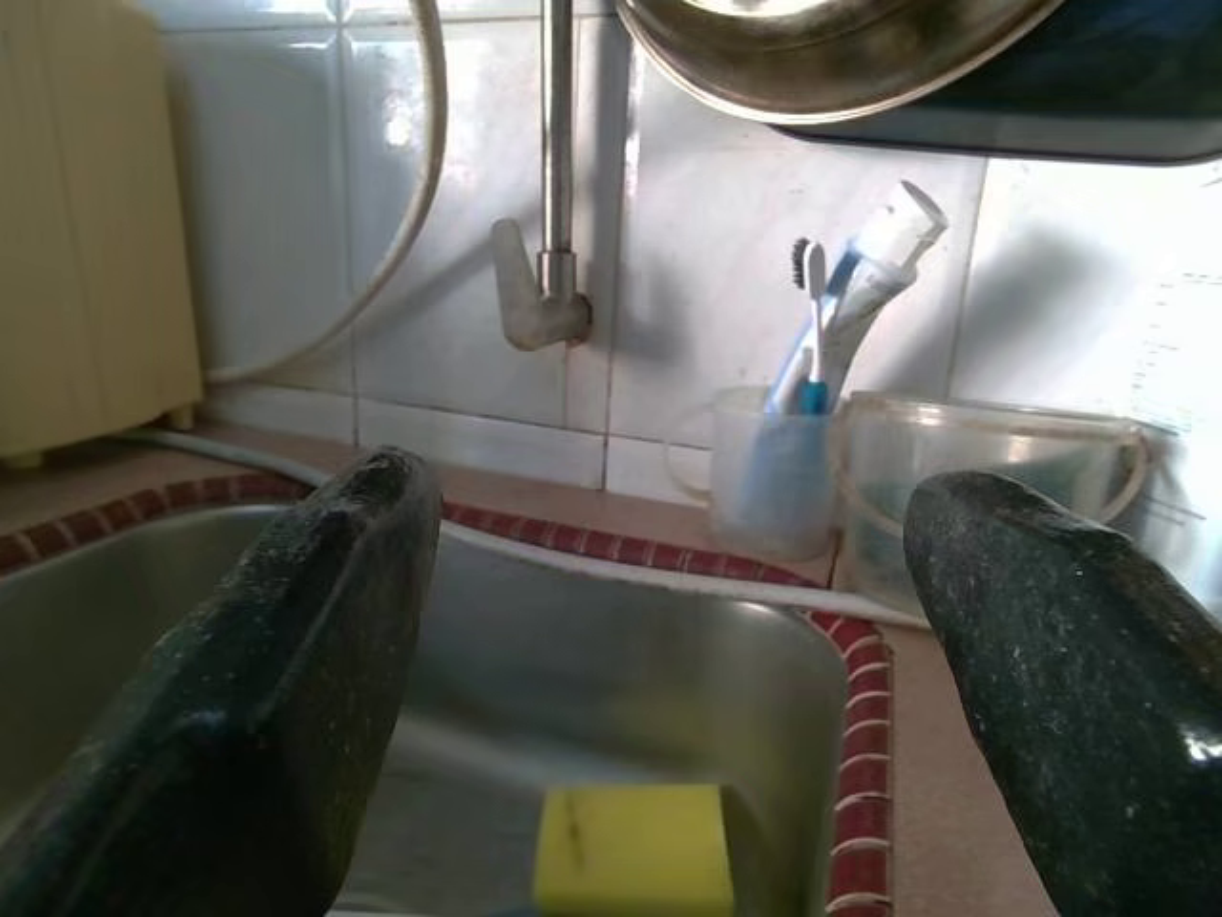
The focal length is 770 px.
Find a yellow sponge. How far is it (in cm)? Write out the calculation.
Position in the image: (625, 851)
Edge pixels: (537, 851), (726, 851)
Size in pixels = 726 - 537 = 189 px
Physical size ~ 9.3 cm
Distance from the camera = focal length * physical size / size in pixels = 770 * 9.3 / 189 = 37.9 cm
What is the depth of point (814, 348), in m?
0.355
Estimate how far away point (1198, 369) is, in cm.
30.4
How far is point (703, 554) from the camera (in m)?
0.403
